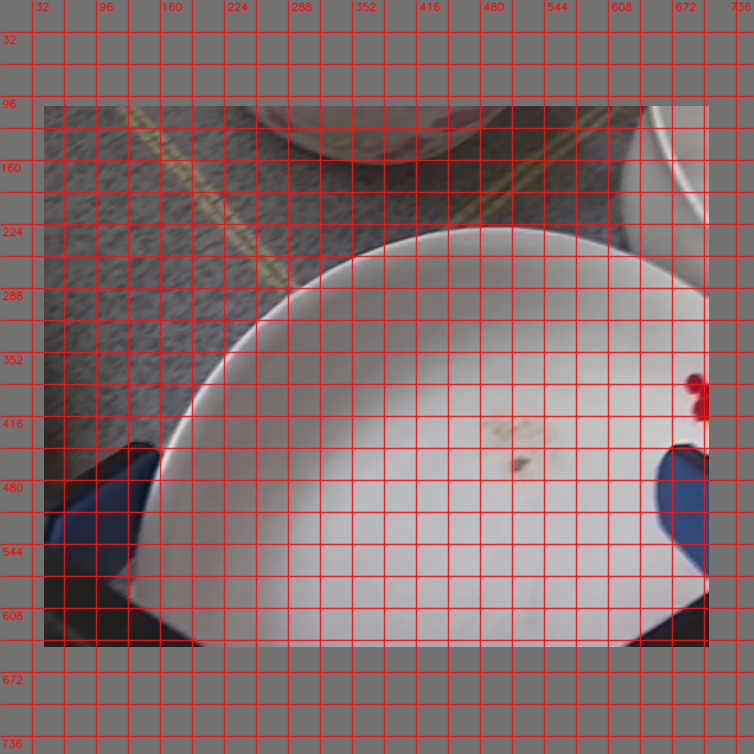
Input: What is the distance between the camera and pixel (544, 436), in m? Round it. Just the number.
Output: 0.18
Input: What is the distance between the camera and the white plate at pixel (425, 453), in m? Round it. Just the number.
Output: 0.17
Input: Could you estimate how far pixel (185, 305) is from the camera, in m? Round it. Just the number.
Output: 0.19
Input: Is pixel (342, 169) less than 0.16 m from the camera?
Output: no
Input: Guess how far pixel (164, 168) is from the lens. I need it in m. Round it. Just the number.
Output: 0.20
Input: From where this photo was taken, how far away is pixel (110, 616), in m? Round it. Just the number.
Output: 0.08
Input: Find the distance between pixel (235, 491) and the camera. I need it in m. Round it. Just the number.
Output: 0.15
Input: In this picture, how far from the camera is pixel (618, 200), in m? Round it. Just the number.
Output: 0.24
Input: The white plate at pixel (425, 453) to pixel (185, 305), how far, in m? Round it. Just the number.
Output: 0.07
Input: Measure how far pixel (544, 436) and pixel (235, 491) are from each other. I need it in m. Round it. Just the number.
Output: 0.08
